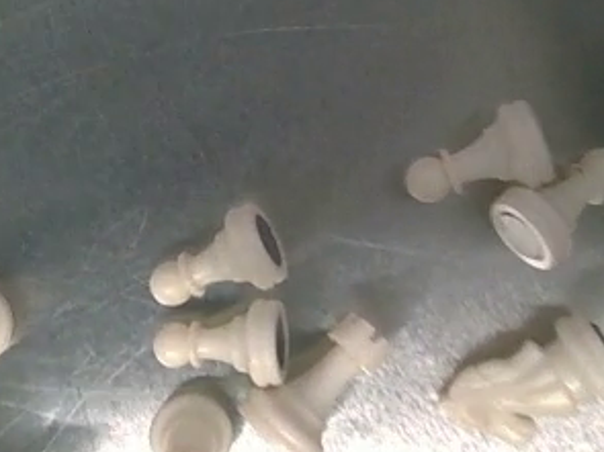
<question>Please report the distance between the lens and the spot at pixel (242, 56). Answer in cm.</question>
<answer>Depth: 15.0cm.</answer>
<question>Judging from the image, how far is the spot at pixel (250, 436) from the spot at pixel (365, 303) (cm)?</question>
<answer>About 3.4cm apart.</answer>
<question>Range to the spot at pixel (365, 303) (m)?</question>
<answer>0.155m from the camera.</answer>
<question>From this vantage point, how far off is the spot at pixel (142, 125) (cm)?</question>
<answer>That's 14.9cm.</answer>
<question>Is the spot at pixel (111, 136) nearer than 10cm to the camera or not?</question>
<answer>No</answer>
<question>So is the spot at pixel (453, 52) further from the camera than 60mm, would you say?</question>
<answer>Yes</answer>
